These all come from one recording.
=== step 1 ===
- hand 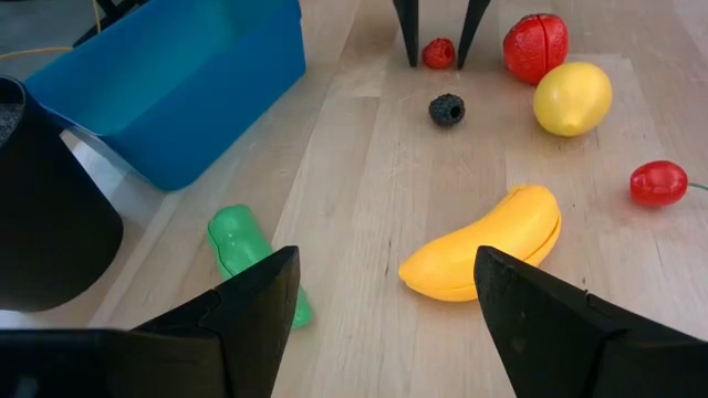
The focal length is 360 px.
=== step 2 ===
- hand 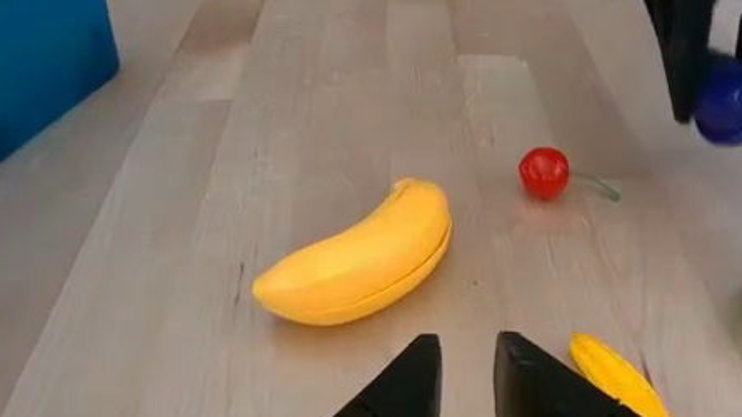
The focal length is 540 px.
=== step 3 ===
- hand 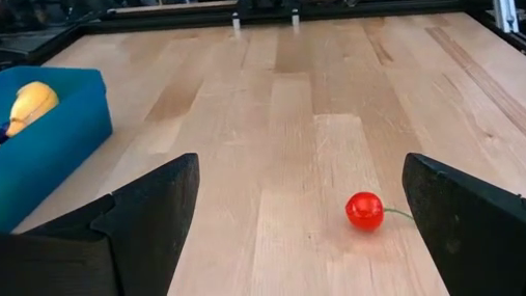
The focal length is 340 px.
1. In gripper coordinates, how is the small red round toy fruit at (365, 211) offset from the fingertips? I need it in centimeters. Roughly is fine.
The end effector reaches the small red round toy fruit at (365, 211) with its fingertips after moving 5 cm right, 8 cm down and 9 cm forward.
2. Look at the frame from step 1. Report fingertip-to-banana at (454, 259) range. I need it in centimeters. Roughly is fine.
Distance from the claw tips to the banana at (454, 259) is estimated at 7 cm.
